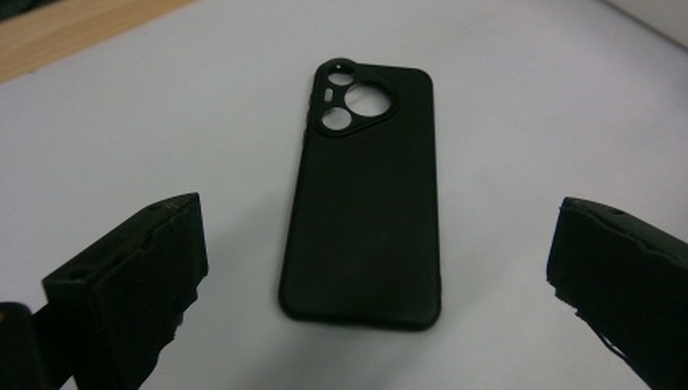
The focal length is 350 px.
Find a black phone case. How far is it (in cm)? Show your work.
Location: (362, 254)
Endpoints: (297, 187), (436, 200)
Size in pixels = sqrt((436 - 297)^2 + (200 - 187)^2) = 140 px
Physical size: about 7.5 cm
Depth = focal length * physical size / size in pixels = 350 * 7.5 / 140 = 18.8 cm
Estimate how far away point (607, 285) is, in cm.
7.2
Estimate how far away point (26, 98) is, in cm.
22.5
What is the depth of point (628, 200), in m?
0.205
